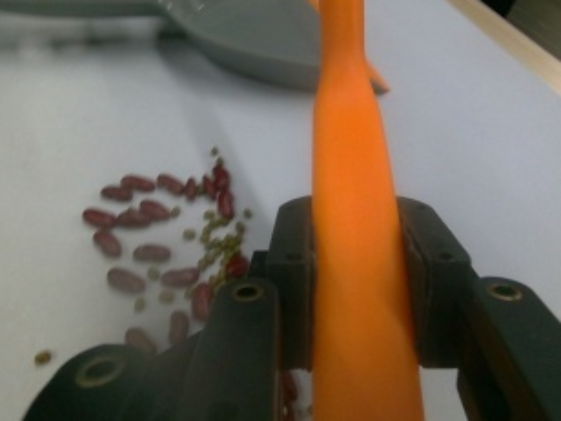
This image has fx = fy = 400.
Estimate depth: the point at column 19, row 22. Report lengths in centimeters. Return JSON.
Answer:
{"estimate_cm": 29.8}
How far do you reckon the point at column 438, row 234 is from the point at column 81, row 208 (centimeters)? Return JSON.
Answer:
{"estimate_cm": 17.3}
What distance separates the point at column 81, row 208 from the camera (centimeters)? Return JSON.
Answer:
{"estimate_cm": 19.9}
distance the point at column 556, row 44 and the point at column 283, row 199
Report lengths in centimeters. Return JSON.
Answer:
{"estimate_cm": 153.3}
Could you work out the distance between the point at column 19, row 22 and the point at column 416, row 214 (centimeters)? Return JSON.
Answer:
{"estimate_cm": 32.8}
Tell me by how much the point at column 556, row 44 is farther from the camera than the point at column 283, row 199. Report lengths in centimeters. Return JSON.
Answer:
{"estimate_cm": 105.7}
